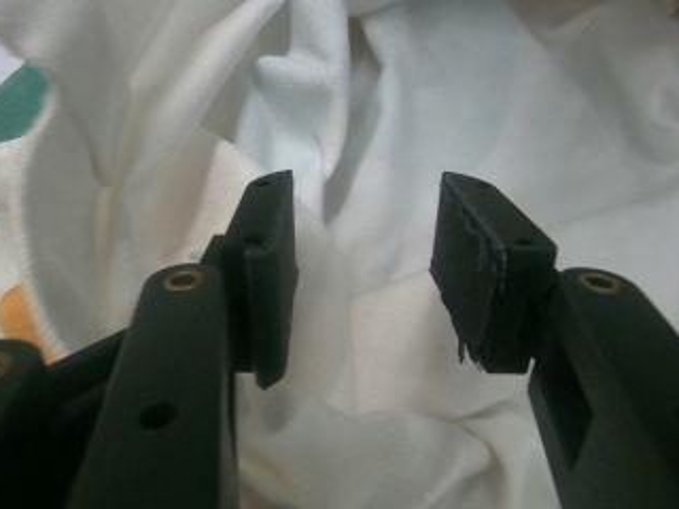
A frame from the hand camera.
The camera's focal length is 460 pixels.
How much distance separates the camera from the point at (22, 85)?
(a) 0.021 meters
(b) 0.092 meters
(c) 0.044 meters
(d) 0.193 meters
d
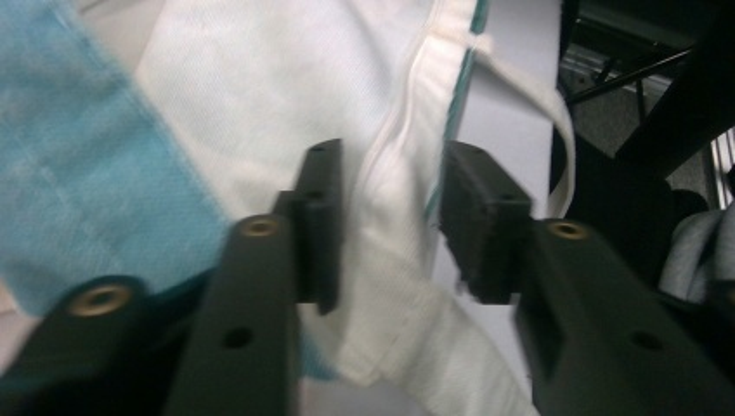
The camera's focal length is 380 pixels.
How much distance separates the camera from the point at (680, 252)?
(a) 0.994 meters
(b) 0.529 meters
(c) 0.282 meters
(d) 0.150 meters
c
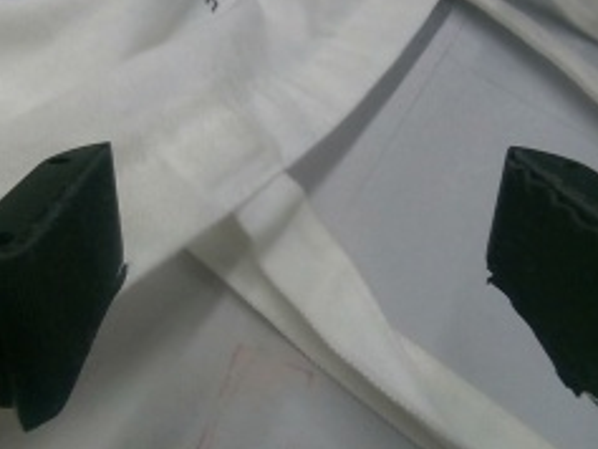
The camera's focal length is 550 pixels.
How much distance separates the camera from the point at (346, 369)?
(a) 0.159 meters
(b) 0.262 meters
a
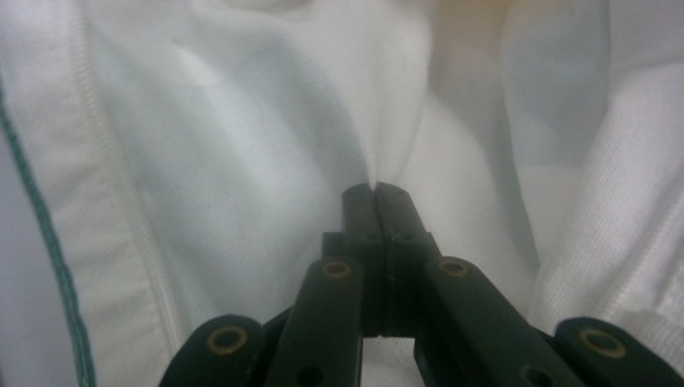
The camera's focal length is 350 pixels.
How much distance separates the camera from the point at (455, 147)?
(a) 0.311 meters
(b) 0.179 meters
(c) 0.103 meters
b
